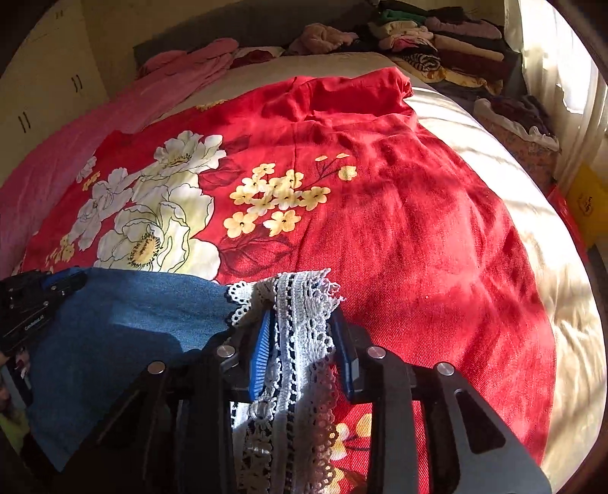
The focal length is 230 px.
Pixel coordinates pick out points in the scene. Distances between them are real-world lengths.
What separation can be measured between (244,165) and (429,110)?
344mm

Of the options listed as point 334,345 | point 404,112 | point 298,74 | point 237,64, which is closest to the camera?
point 334,345

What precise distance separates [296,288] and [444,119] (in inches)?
15.27

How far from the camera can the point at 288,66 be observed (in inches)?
30.43

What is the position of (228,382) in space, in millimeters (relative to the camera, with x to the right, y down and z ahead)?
(-23, 41, 62)

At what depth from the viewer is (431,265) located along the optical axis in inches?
4.78

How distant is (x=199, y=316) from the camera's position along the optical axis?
12.2 cm

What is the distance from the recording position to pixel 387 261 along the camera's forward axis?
0.129 metres

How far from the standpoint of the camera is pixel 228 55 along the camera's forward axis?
1034 millimetres

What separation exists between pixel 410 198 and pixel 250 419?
0.168 m

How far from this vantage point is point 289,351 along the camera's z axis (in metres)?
0.086

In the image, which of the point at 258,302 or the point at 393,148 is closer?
the point at 258,302

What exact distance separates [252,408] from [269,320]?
0.040 metres

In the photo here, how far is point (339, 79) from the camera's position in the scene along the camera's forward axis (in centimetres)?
27.7

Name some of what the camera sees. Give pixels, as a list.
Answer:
- white lace hem (296, 364)

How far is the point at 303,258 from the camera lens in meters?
0.147

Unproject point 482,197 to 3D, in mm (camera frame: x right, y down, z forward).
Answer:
(160, -46, 157)

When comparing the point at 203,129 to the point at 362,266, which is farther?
the point at 203,129
